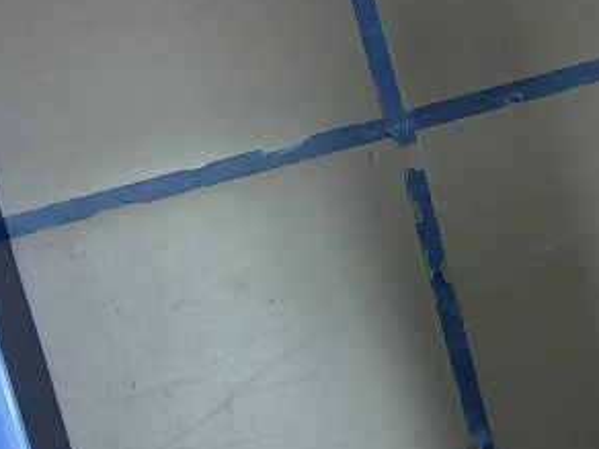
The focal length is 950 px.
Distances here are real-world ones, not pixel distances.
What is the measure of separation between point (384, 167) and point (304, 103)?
0.05 metres

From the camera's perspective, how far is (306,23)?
41.7 cm

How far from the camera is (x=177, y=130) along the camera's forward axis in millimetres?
427

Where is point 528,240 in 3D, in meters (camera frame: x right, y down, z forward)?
(0.105, 0.008, 0.433)

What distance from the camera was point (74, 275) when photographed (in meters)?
0.44

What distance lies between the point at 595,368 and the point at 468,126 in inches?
5.12

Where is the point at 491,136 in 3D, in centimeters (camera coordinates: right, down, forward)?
(8.7, -4.0, 42.4)

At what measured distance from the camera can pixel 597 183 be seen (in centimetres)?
42.7

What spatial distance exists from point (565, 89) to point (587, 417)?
0.16 meters

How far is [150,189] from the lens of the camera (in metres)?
0.43

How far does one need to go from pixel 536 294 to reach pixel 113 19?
0.746 feet

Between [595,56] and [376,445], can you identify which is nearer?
[595,56]

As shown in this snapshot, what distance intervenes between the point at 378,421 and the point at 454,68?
16.8 cm

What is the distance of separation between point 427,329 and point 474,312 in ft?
0.08

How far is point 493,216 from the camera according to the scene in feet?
1.41

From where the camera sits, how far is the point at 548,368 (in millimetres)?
444

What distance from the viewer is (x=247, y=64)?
42.1 centimetres

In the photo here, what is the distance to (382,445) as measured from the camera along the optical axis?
453 mm

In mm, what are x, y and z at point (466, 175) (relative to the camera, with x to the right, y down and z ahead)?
(76, -22, 428)

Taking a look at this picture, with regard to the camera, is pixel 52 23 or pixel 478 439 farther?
pixel 478 439
